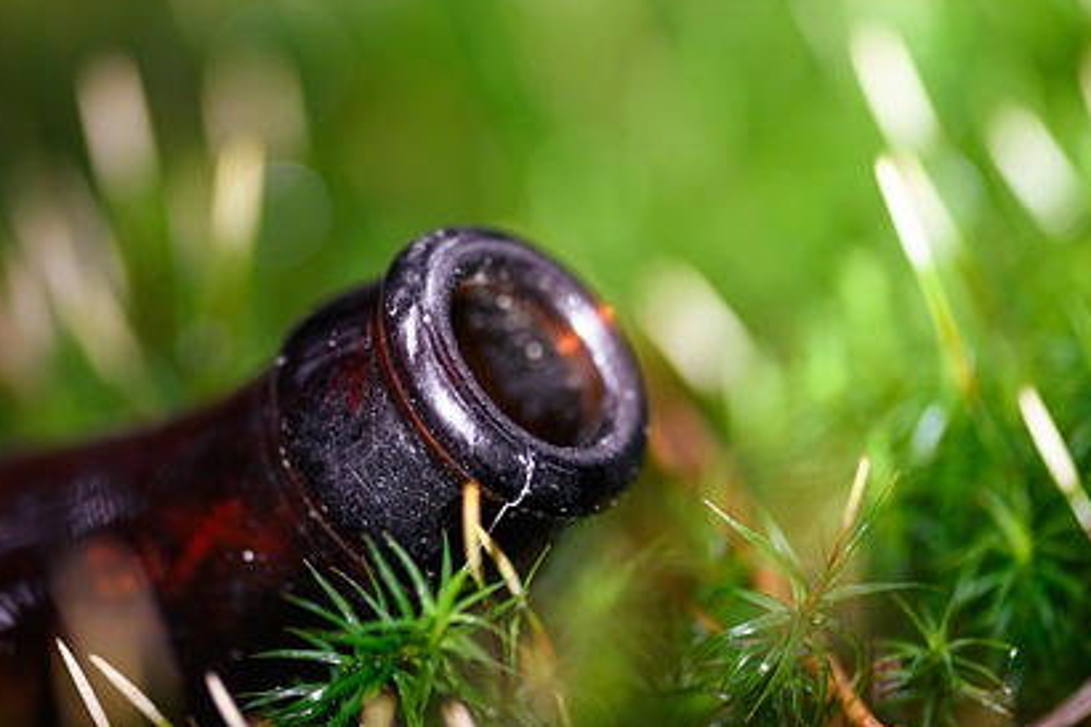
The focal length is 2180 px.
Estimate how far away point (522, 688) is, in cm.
18.4
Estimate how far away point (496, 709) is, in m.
0.184
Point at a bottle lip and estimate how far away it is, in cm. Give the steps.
Pixel: (474, 403)
Opposite edges: (408, 248), (613, 499)
Apparent size = √((613 − 408)² + (499 − 248)²) = 324 px
Real size ≈ 2.6 cm
Distance = focal length × real size ÷ apparent size = 2180 × 2.6 ÷ 324 = 17.5 cm
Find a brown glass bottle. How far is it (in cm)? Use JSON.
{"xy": [206, 493], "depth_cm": 18.7}
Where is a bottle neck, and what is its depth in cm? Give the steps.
Pixel: (461, 395)
Opposite edges: (280, 416), (637, 374)
Apparent size = √((637 − 280)² + (416 − 374)²) = 359 px
Real size ≈ 3.0 cm
Distance = focal length × real size ÷ apparent size = 2180 × 3.0 ÷ 359 = 18.2 cm
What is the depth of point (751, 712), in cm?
18.5
